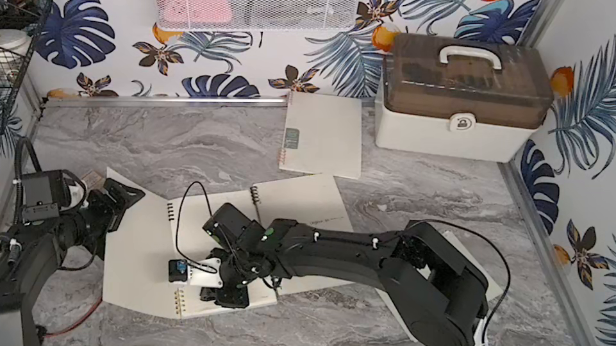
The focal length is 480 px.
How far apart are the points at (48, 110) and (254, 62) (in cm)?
54.6
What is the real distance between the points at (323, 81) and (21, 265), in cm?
88.4
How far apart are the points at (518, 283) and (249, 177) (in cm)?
58.4
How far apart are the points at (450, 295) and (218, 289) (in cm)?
39.1
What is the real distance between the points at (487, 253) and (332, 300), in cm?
33.9
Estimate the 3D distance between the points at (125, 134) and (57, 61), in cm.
25.5
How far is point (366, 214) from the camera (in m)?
1.03
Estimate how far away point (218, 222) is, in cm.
74.8
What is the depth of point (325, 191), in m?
1.06
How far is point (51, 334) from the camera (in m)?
0.87
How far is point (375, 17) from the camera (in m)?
1.08
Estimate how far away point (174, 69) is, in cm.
120.9
